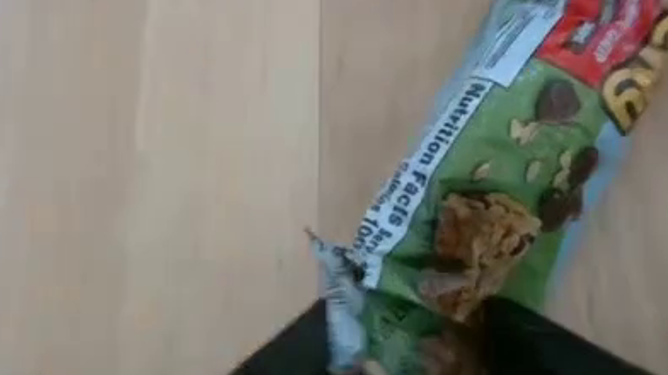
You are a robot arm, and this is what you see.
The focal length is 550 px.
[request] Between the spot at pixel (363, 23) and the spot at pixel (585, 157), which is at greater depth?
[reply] the spot at pixel (363, 23)
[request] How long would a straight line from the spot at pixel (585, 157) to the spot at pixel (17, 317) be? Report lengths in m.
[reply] 0.128 meters
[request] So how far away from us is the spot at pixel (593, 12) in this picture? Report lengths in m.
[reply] 0.095 meters
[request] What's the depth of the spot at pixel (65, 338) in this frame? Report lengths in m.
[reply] 0.127 meters
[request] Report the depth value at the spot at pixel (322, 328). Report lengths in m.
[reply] 0.090 meters
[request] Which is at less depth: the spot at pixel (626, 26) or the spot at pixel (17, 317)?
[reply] the spot at pixel (626, 26)
